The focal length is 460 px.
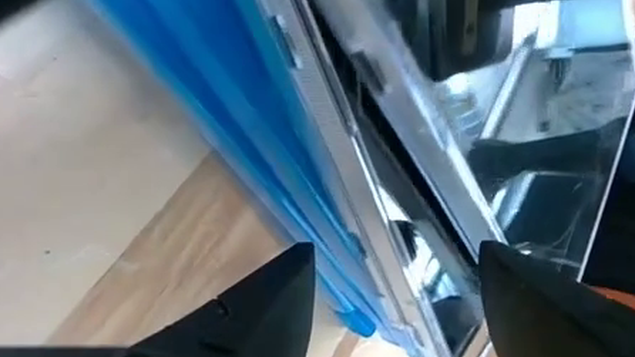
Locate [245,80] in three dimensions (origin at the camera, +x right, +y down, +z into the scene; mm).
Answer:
(-15, -21, 100)

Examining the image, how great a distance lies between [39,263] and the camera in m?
0.11

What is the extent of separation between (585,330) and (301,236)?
0.09 m

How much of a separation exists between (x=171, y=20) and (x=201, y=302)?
79 mm

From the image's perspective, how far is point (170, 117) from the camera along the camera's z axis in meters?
0.12

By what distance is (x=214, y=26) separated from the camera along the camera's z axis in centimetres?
9.5

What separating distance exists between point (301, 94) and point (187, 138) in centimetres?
4.2

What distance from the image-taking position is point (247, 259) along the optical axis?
145 mm

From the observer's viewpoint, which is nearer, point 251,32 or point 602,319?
point 602,319

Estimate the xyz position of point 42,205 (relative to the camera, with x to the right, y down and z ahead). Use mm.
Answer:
(-61, 6, 108)

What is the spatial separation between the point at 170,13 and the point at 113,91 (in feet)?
0.11

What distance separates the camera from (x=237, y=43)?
9.8 cm

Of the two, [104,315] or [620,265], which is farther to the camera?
[620,265]

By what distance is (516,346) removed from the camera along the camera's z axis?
8.3 centimetres

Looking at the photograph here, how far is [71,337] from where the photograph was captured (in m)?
0.12

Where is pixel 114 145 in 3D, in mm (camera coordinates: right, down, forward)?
(-49, -8, 117)

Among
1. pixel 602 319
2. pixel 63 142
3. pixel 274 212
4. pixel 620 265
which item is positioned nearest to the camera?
pixel 602 319

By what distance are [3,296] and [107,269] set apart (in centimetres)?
2.1

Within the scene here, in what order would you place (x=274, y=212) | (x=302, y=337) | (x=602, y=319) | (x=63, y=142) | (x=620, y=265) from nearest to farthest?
(x=602, y=319) → (x=302, y=337) → (x=63, y=142) → (x=274, y=212) → (x=620, y=265)

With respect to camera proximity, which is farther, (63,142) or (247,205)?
(247,205)

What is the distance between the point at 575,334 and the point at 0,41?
0.395 ft

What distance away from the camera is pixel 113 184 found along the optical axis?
11.8 centimetres

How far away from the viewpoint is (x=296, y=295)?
8.4 cm
